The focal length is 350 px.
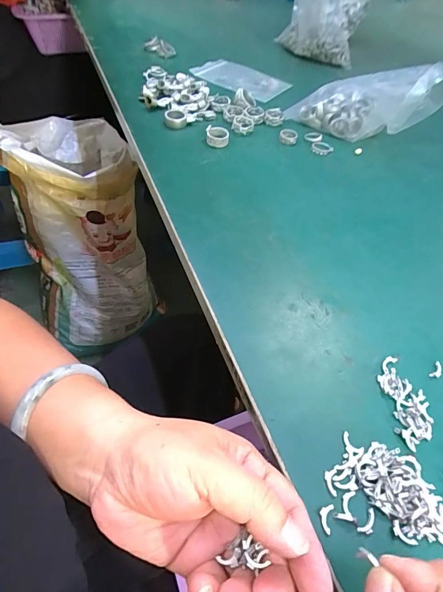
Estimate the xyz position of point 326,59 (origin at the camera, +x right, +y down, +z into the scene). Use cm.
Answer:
(16.8, -37.7, 56.5)

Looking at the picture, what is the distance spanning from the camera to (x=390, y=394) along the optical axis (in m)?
0.230

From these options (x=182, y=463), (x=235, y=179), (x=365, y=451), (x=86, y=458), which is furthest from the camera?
(x=235, y=179)

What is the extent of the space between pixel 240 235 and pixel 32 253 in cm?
70.9

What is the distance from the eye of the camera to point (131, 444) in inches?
6.83

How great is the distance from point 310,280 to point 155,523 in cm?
19.8

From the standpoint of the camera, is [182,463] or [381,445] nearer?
[182,463]

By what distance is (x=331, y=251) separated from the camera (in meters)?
0.309

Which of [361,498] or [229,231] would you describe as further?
[229,231]

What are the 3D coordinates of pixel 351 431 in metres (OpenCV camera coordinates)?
(0.078, 0.081, 0.213)

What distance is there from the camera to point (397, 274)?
29.9 centimetres

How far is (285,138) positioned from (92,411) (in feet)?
1.158

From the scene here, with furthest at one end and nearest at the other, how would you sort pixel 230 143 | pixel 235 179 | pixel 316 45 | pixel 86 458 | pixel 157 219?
pixel 157 219 → pixel 316 45 → pixel 230 143 → pixel 235 179 → pixel 86 458

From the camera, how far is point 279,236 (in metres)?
0.312

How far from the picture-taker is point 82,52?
2.235 feet

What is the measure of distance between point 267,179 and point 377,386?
0.741 ft

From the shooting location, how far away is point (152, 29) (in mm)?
614

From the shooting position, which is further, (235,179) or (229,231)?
(235,179)

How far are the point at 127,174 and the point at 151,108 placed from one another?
0.965ft

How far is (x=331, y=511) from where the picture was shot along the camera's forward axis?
0.612ft

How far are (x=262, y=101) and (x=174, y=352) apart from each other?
0.374m

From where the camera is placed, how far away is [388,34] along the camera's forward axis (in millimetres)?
654

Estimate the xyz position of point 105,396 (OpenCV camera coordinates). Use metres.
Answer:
(-0.068, 0.059, 0.209)
